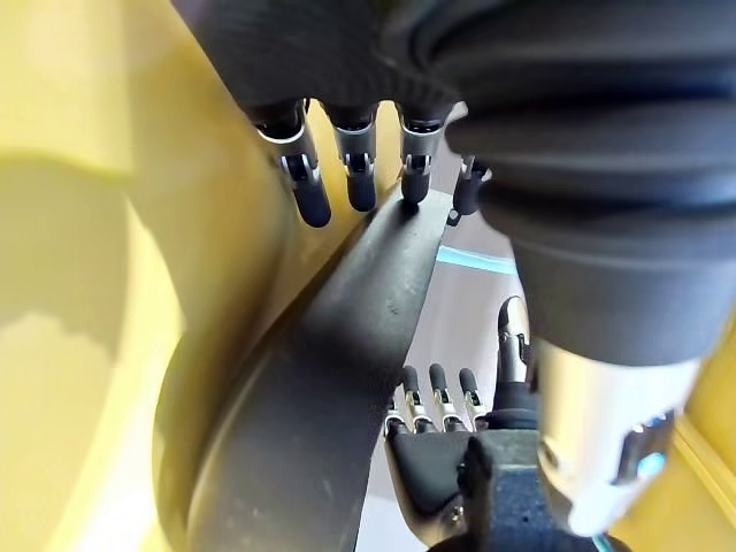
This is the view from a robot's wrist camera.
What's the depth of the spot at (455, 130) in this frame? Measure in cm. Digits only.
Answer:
6
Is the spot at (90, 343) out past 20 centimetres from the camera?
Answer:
no
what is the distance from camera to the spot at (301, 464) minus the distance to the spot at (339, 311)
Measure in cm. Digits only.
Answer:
-3
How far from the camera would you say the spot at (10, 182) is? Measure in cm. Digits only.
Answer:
8
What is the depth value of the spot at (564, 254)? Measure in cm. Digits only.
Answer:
6
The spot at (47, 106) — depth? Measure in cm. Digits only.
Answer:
9
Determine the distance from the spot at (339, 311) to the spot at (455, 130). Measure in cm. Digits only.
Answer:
8
